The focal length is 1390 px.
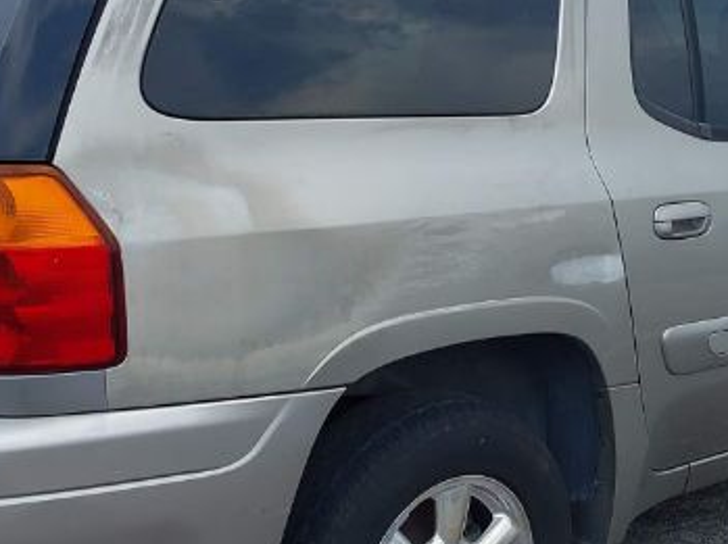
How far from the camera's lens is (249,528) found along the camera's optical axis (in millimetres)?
2380

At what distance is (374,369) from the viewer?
2504 millimetres

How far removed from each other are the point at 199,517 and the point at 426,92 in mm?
906

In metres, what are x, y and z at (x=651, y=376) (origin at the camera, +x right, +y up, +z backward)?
(0.63, -0.23, -3.00)

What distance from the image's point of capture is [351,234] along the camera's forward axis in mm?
2436

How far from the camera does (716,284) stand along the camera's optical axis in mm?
3084

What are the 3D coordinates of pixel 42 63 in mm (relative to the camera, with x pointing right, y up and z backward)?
(-506, 330, -2240)

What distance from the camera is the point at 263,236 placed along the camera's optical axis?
2.34m

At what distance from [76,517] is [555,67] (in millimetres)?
1337

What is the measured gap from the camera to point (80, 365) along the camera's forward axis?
2.22 m

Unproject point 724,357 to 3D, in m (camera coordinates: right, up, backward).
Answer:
(0.83, -0.20, -3.15)

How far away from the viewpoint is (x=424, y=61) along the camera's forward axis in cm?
266

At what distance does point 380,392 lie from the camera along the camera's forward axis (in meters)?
2.63

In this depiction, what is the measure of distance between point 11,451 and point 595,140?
1.36m

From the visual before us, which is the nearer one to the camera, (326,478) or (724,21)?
(326,478)

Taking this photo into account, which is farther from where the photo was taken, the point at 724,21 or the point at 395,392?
the point at 724,21

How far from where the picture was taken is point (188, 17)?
235 cm

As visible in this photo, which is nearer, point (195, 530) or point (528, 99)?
point (195, 530)

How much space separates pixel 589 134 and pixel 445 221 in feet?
1.59

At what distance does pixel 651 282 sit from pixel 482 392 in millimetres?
438

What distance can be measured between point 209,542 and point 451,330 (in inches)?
23.4
